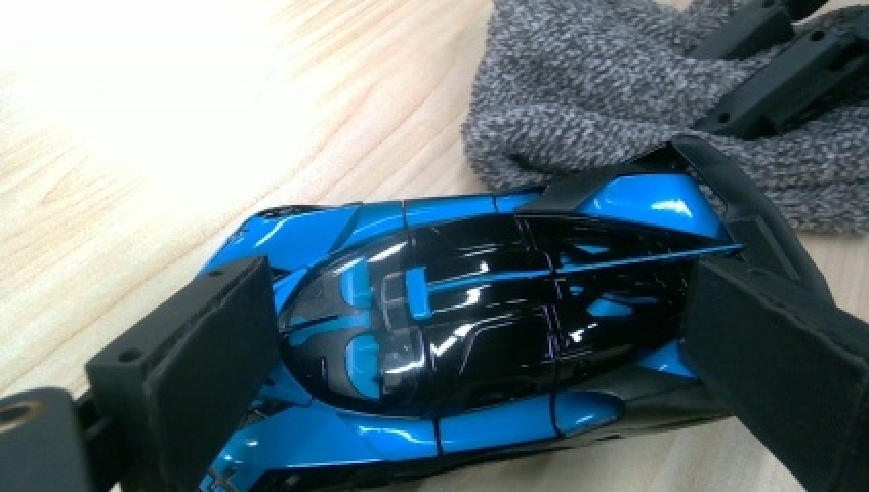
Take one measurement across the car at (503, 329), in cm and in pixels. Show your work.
Actual size ≈ 6.3 cm
Edges: (480, 195), (525, 453)
Apparent size = √((525 - 480)² + (453 - 195)²) = 262 px
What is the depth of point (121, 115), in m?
0.159
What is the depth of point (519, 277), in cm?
9.3
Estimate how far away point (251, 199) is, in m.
0.143
